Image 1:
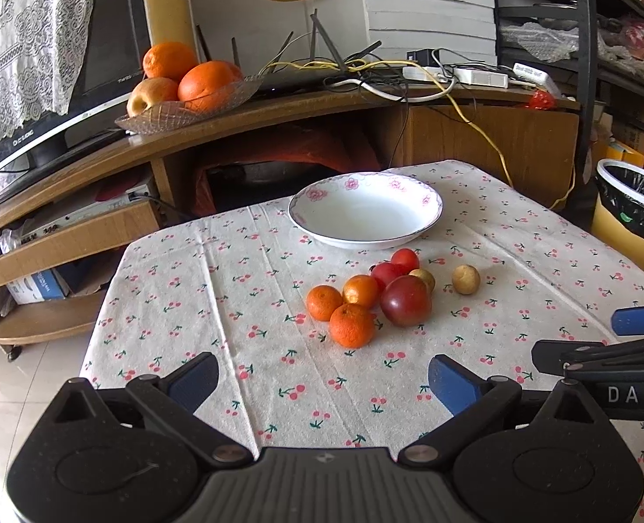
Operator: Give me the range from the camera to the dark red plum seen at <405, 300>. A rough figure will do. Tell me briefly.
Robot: Looks like 10 inches.
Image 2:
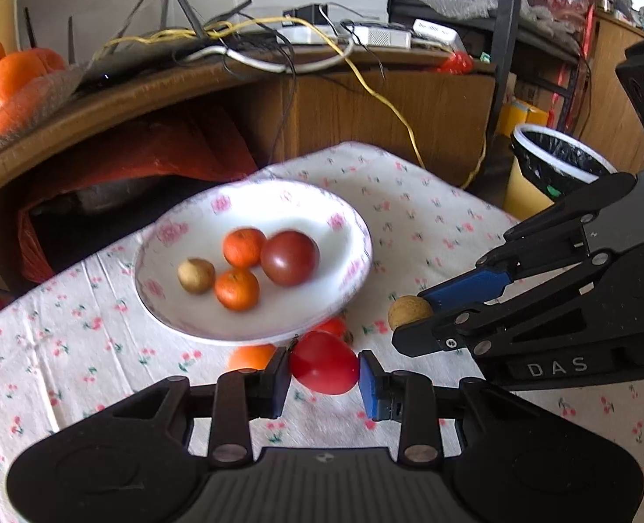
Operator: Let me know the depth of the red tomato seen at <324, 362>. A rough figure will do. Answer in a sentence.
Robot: It's roughly 5 inches from the lens.
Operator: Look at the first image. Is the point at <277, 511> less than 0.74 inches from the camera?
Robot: no
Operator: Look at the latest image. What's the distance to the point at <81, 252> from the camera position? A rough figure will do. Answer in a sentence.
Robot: I'd estimate 12 inches.
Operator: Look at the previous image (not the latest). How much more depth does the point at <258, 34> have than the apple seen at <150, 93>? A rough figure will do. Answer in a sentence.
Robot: Depth difference is 11 inches.
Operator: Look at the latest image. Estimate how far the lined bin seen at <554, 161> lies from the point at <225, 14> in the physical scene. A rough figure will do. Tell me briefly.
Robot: 25 inches or so.
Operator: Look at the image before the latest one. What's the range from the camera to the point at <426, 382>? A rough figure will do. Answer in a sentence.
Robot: I'd estimate 8 inches.
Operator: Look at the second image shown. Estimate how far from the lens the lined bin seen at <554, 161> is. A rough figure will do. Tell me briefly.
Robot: 18 inches, roughly.
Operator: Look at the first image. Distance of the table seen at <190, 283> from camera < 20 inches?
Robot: yes
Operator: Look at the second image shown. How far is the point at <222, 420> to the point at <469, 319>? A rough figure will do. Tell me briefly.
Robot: approx 4 inches
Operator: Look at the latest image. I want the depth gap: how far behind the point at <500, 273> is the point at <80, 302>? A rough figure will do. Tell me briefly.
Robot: 3 inches.
